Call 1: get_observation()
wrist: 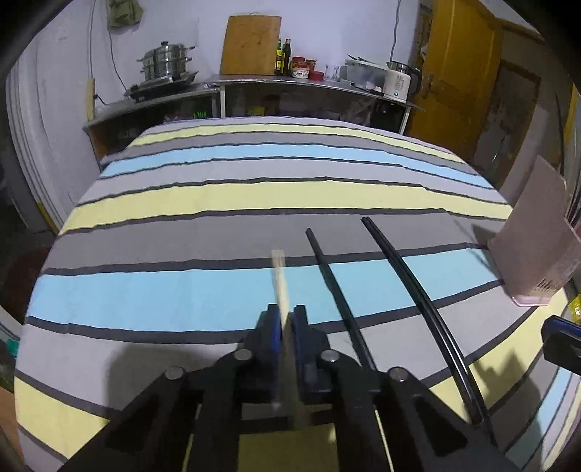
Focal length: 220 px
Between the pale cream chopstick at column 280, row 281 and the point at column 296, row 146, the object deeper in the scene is the point at column 296, row 146.
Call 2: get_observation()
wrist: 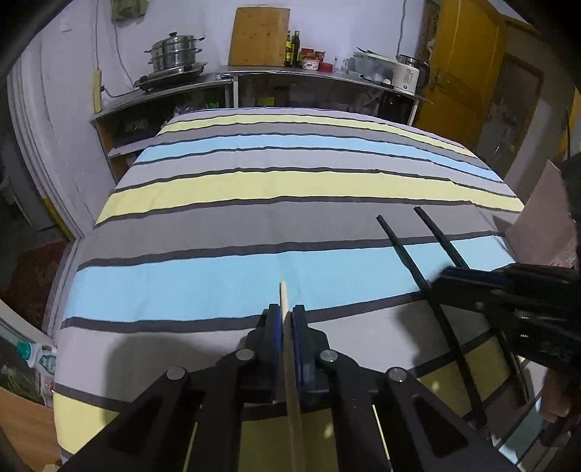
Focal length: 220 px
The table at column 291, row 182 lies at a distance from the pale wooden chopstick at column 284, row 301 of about 12.3 centimetres.
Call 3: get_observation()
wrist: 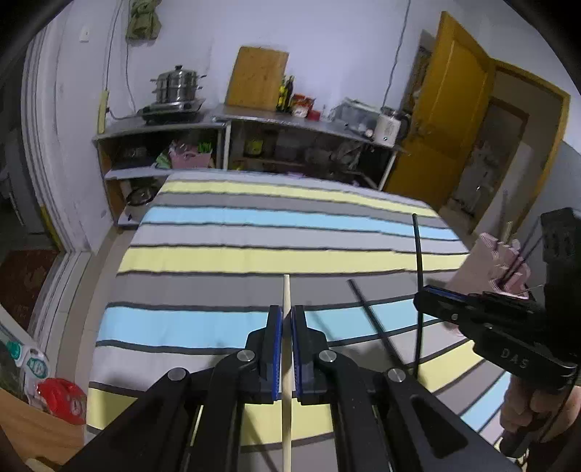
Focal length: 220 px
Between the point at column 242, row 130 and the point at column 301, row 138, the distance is 39.8 centimetres.
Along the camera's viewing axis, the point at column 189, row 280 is 25.4 centimetres out.
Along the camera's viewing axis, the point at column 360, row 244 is 37.5 centimetres out.
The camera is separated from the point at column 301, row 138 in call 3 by 134.2 centimetres.
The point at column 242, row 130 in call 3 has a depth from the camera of 119.6 centimetres.
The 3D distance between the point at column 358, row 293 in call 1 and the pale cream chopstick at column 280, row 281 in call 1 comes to 5.1 centimetres.
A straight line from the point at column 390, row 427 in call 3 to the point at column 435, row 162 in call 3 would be 188.9 centimetres long.
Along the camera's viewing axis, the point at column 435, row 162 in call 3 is 135.5 centimetres out.
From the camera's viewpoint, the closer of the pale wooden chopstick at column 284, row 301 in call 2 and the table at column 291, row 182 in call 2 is the pale wooden chopstick.
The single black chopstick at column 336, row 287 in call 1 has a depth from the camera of 14.2 centimetres.
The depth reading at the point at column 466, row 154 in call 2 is 38.2 centimetres.
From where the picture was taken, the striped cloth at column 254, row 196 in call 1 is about 19.4 centimetres away.
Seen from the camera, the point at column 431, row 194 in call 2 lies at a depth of 22.0 centimetres.
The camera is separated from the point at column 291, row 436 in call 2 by 7.9 centimetres.
